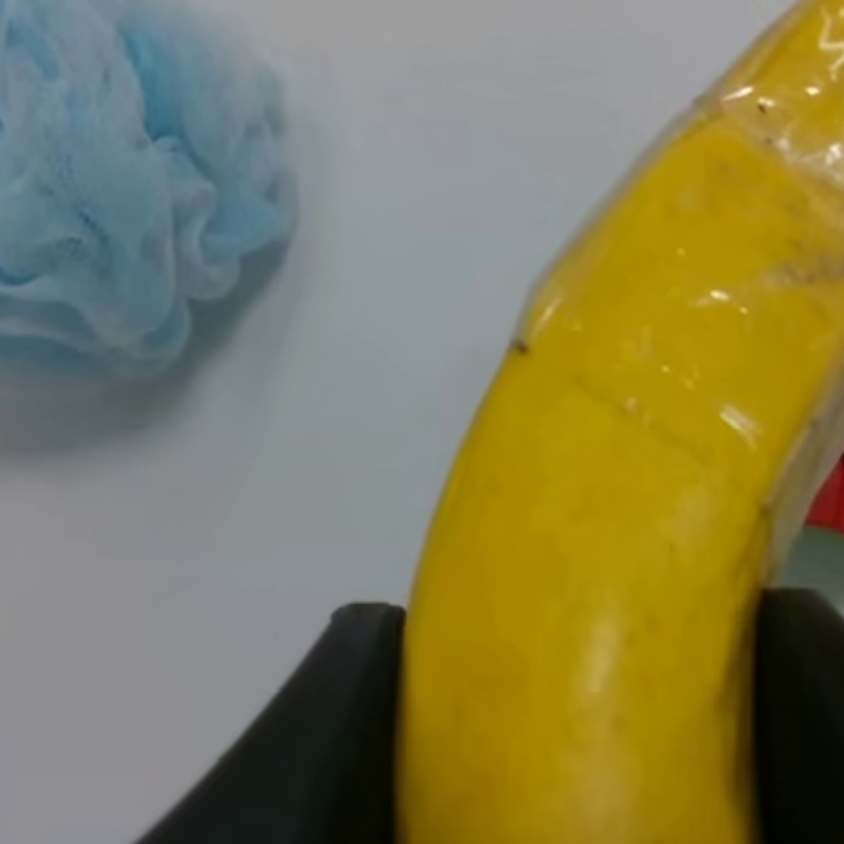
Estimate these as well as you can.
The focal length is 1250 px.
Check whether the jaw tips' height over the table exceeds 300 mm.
nope
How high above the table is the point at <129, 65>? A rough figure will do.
83 mm
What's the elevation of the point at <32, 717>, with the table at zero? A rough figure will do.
0 mm
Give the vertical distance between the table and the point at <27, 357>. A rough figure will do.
58 mm
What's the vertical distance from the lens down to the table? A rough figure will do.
354 mm
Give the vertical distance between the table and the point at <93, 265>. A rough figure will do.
79 mm
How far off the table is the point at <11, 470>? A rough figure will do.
0 mm
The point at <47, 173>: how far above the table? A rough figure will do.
98 mm
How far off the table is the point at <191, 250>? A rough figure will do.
47 mm
